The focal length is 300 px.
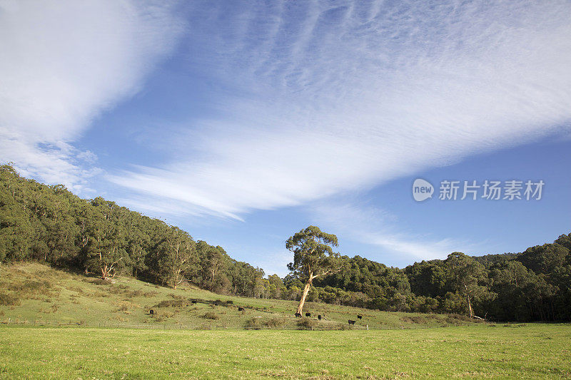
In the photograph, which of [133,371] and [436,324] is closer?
[133,371]

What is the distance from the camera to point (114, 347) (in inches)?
746

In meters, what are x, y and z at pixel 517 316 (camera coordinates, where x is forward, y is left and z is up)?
(74.56, -57.14, -31.17)

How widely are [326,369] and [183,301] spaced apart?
61646 mm

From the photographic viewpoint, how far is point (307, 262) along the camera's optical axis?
6519 cm

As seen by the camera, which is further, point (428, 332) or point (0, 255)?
point (0, 255)

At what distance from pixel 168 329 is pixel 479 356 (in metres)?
33.3

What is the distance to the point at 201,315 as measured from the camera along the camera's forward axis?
52344mm

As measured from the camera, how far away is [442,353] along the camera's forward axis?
1850 centimetres

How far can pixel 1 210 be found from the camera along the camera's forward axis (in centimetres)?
7138

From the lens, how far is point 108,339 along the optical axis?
920 inches

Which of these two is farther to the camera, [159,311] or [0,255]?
[0,255]

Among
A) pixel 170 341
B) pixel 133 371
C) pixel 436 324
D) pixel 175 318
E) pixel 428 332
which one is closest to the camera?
pixel 133 371

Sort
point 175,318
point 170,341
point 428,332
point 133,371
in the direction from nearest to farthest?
point 133,371 → point 170,341 → point 428,332 → point 175,318

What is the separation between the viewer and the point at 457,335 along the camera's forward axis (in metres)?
33.6

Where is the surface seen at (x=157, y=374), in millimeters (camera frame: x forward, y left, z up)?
(11914, 5050, -7287)

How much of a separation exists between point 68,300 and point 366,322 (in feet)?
180

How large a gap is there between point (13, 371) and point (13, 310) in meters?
41.6

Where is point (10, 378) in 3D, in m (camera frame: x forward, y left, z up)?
(10.66, 9.71, -6.67)

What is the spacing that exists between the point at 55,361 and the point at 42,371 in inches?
93.4

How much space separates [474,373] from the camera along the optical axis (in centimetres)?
1264

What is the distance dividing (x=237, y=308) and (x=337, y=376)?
5911 centimetres

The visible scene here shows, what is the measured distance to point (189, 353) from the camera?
17.9 m
